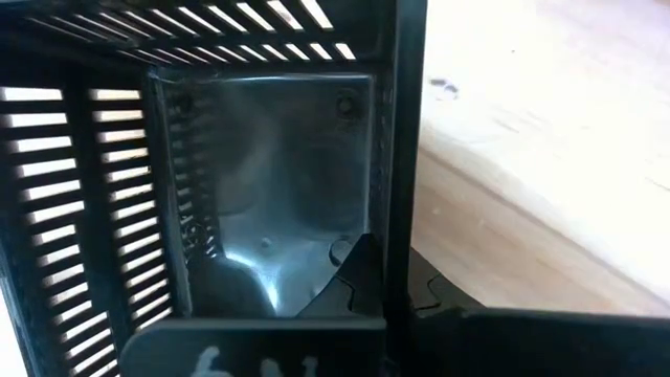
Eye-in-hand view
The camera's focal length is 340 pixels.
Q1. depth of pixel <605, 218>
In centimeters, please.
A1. 11.4

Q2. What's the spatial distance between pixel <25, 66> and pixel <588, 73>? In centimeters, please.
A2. 18.7

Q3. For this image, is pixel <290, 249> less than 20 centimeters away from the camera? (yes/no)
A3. yes

